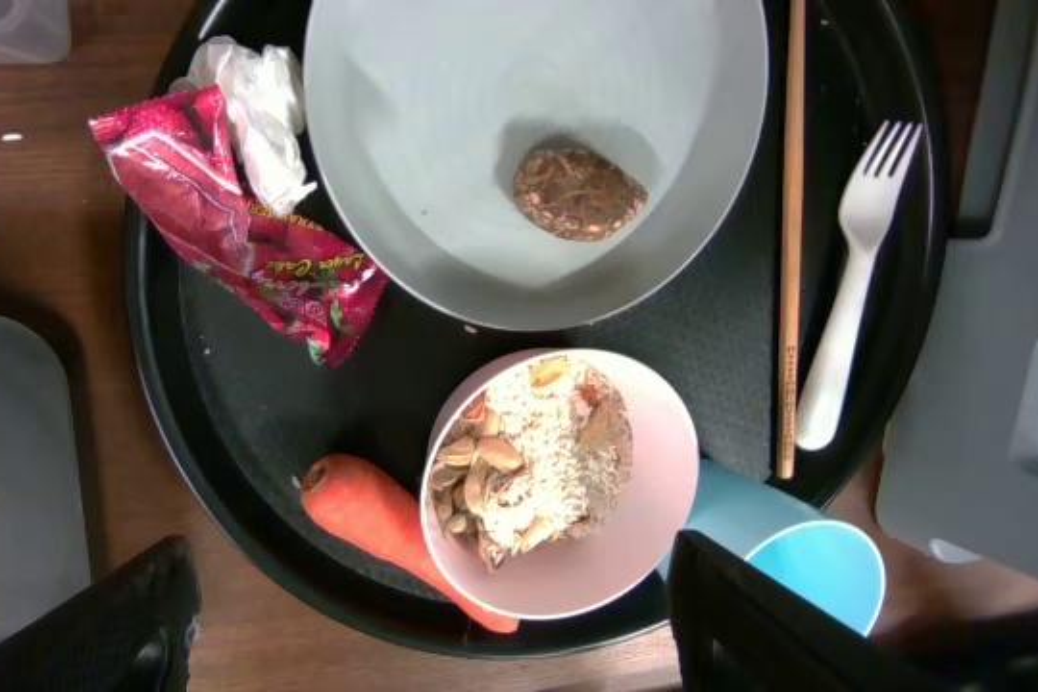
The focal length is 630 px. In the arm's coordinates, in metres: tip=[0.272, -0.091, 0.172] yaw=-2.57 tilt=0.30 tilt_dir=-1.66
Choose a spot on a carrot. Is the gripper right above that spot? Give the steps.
Carrot: at (356, 502)
Spot straight below the gripper: (362, 339)
Gap right in the image: about -0.004 m
Gap up in the image: about -0.064 m
Image right, in the arm's axes = (cos(yaw), sin(yaw)) = (cos(-2.57), sin(-2.57)) = (-0.841, -0.541)
Image up, in the arm's axes = (-sin(yaw), cos(yaw)) = (0.541, -0.841)
Move = gap right * image right + gap up * image up = -0.004 * (-0.841, -0.541) + (-0.064) * (0.541, -0.841) = (-0.031, 0.056) m
Goal = tip + move = (0.272, -0.091) + (-0.031, 0.056) = (0.241, -0.035) m
Distance to move = sqrt((-0.031)^2 + 0.056^2) = 0.064 m
Lined up (within 0.02 m)? 0.064 >= 0.02, so no
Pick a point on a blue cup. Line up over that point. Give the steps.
Blue cup: at (817, 556)
Spot straight below the gripper: (362, 339)
Gap right in the image: about 0.194 m
Gap up in the image: about -0.095 m
Image right, in the arm's axes = (cos(yaw), sin(yaw)) = (cos(-2.57), sin(-2.57)) = (-0.841, -0.541)
Image up, in the arm's axes = (-sin(yaw), cos(yaw)) = (0.541, -0.841)
Move = gap right * image right + gap up * image up = 0.194 * (-0.841, -0.541) + (-0.095) * (0.541, -0.841) = (-0.215, -0.025) m
Goal = tip + move = (0.272, -0.091) + (-0.215, -0.025) = (0.057, -0.116) m
Distance to move = sqrt((-0.215)^2 + (-0.025)^2) = 0.216 m
Already lined up (within 0.02 m)? 0.216 >= 0.02, so no
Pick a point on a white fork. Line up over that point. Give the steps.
White fork: at (873, 189)
Spot straight below the gripper: (362, 339)
Gap right in the image: about 0.240 m
Gap up in the image: about 0.063 m
Image right, in the arm's axes = (cos(yaw), sin(yaw)) = (cos(-2.57), sin(-2.57)) = (-0.841, -0.541)
Image up, in the arm's axes = (-sin(yaw), cos(yaw)) = (0.541, -0.841)
Move = gap right * image right + gap up * image up = 0.240 * (-0.841, -0.541) + 0.063 * (0.541, -0.841) = (-0.168, -0.183) m
Goal = tip + move = (0.272, -0.091) + (-0.168, -0.183) = (0.104, -0.274) m
Distance to move = sqrt((-0.168)^2 + (-0.183)^2) = 0.248 m
Already lined up (within 0.02 m)? 0.248 >= 0.02, so no
